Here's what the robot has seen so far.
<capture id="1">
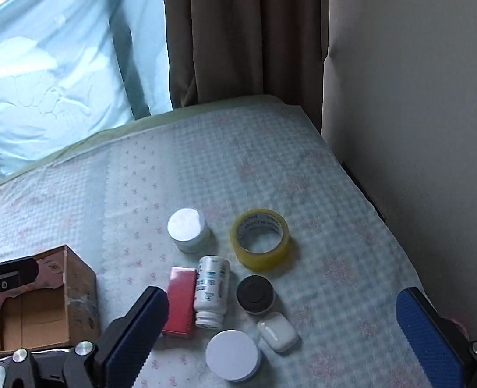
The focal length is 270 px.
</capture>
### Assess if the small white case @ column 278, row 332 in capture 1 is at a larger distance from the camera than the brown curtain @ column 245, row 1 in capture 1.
no

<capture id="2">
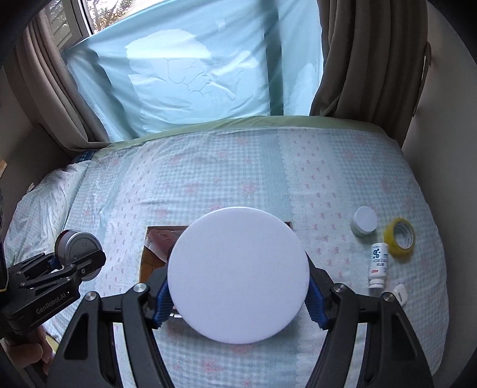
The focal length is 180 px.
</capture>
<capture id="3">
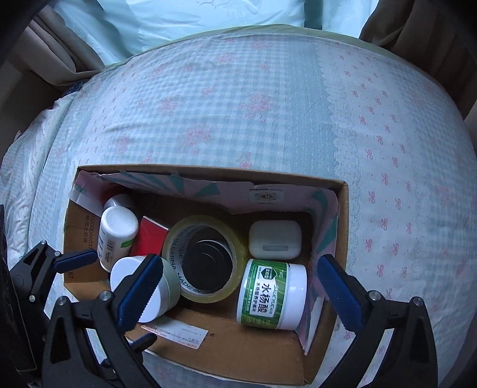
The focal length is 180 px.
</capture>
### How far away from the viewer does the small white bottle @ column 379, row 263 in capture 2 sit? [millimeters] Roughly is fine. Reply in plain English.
It's 308 mm away.

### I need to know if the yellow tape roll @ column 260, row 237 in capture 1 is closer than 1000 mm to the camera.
yes

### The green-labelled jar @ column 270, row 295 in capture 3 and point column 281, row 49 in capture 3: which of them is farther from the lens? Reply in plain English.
I'd go with point column 281, row 49 in capture 3.

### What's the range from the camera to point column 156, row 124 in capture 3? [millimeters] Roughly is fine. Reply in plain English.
About 283 mm.

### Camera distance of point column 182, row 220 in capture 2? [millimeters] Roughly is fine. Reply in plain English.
Roughly 492 mm from the viewpoint.

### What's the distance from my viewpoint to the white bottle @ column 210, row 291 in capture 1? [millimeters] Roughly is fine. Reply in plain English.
Approximately 370 mm.

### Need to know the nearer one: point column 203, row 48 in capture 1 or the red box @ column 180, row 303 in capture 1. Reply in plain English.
The nearer one is the red box @ column 180, row 303 in capture 1.

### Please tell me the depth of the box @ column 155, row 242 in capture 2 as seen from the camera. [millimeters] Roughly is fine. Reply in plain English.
About 393 mm from the camera.

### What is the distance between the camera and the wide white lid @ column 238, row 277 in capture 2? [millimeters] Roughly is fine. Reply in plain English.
I'd estimate 77 mm.

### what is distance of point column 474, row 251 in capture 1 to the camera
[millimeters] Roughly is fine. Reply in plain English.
It's about 347 mm away.

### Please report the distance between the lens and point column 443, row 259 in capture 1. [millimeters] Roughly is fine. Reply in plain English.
436 mm from the camera.

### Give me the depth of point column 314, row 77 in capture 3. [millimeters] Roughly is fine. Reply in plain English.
Looks like 243 mm.

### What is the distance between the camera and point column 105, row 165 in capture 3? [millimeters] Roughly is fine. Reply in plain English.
161 mm from the camera.

